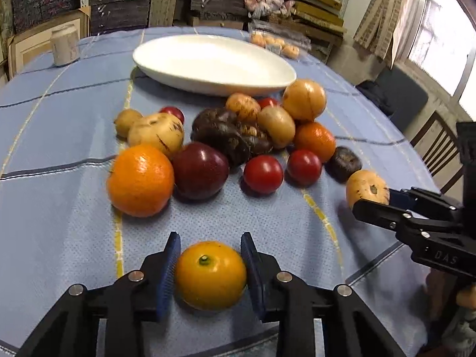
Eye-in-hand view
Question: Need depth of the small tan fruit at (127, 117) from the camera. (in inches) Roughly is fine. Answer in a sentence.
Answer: Along the camera's viewing axis, the small tan fruit at (127, 117) is 7 in out.

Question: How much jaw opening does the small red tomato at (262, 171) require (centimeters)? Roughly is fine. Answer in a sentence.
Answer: The physical width of the small red tomato at (262, 171) comes out to 3 cm.

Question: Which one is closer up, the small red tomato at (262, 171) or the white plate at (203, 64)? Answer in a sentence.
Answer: Measured from the camera, the closer of the small red tomato at (262, 171) and the white plate at (203, 64) is the small red tomato.

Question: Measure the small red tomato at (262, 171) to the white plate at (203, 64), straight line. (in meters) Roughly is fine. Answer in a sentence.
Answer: A string stretched from the small red tomato at (262, 171) to the white plate at (203, 64) would measure 0.25 m.

